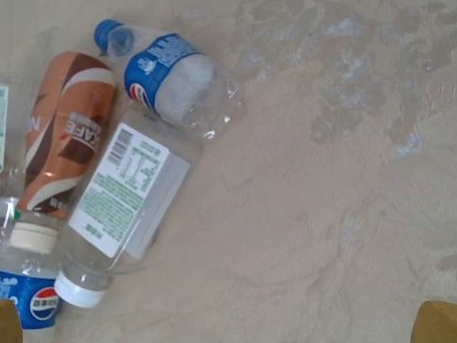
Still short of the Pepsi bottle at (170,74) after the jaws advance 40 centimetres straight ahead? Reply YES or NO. NO.
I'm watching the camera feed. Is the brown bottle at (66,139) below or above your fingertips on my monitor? Above.
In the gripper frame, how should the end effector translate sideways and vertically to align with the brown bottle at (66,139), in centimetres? left 11.6, down 3.9
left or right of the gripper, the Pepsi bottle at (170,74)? left
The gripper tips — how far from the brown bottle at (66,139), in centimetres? 24.7
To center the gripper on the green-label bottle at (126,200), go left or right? left
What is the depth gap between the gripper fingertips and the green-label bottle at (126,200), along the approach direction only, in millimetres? 189
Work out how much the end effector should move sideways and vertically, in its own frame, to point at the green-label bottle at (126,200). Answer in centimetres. left 6.8, down 7.7
